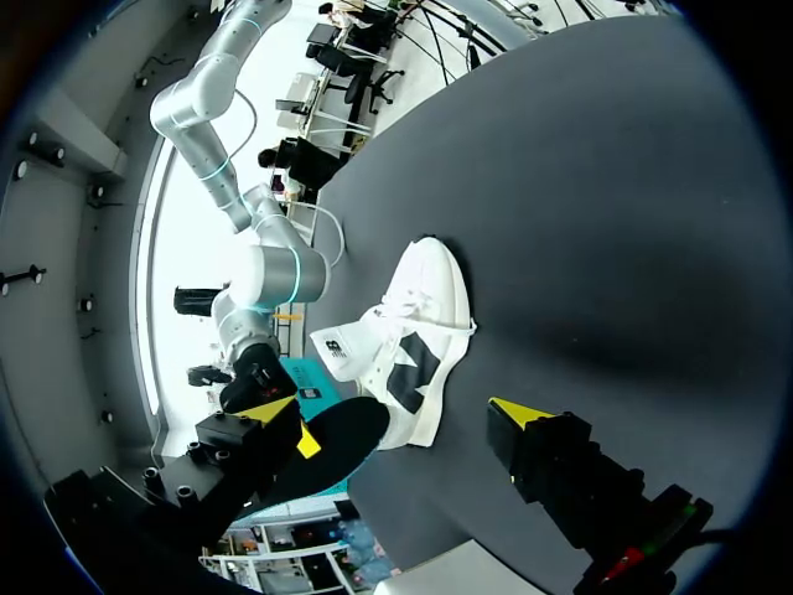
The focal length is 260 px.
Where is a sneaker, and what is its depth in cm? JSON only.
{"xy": [419, 329], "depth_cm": 28.4}
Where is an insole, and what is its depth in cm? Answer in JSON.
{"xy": [332, 441], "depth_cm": 25.6}
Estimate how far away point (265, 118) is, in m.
2.551
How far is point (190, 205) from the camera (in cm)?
233.4
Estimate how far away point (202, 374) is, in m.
2.157
